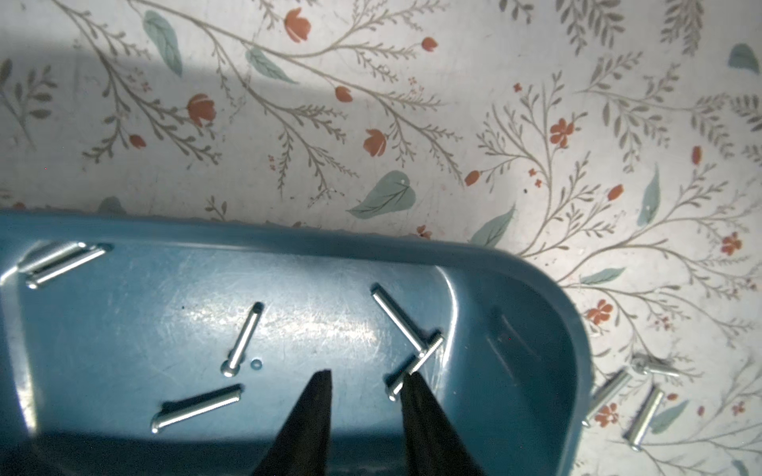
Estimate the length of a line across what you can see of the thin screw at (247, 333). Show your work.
Physical size ≈ 4.1 cm
Edge pixels: (225, 376), (263, 304)
Size in pixels = √((263 - 225)² + (376 - 304)²) = 81 px
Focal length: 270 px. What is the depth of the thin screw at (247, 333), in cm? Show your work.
Depth = focal length × physical size / size in pixels = 270 × 4.1 / 81 = 13.7 cm
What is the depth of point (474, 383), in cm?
14.4
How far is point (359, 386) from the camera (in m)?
0.15
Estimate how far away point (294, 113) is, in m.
0.12
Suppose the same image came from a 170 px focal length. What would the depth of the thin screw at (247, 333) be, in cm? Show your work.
Depth = focal length × physical size / size in pixels = 170 × 4.1 / 81 = 8.6 cm
